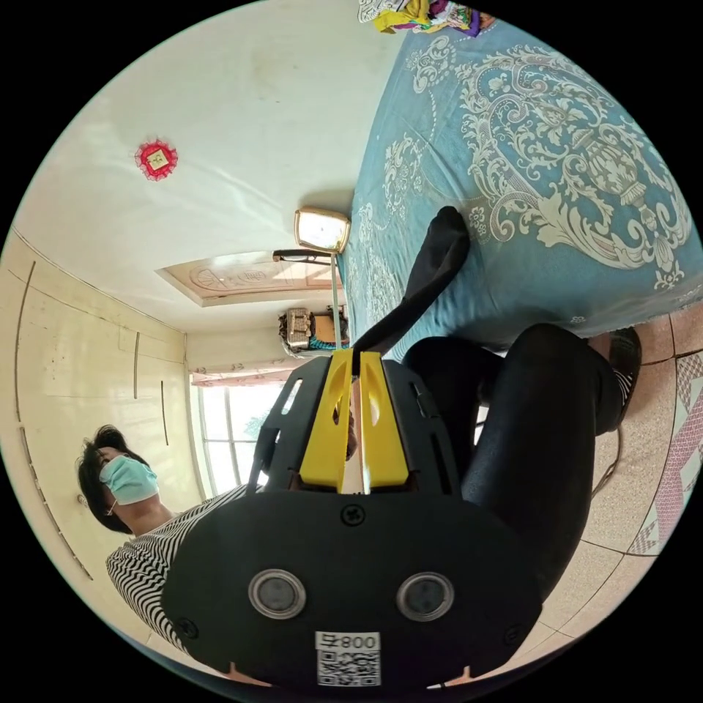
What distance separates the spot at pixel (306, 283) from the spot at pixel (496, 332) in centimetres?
229.2
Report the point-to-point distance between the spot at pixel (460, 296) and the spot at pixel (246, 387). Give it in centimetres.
372.9
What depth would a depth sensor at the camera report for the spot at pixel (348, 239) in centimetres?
119.0
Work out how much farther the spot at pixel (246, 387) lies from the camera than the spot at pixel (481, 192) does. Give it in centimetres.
311.1
